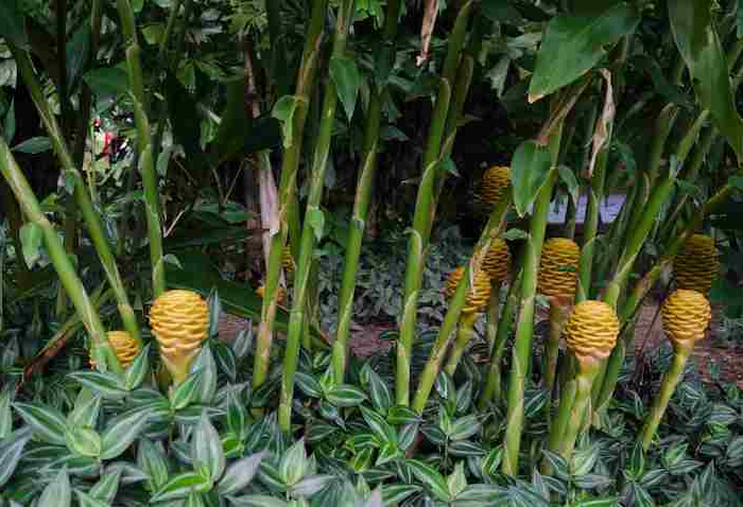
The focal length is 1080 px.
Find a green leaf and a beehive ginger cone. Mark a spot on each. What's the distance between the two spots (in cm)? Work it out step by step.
Green leaf: at (529, 173), depth ≈ 149.5 cm
Beehive ginger cone: at (179, 329), depth ≈ 156.2 cm
Offset in the image plane ≈ 54.0 cm
Depth offset = 156.2 - 149.5 = 6.7 cm
Distance = √(offset in the image plane² + depth offset²) = √(54.0² + 6.7²) = 54.4 cm
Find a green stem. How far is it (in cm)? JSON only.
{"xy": [526, 315], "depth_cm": 169.1}
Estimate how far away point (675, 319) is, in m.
1.783
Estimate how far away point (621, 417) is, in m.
2.074
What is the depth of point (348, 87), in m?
1.514
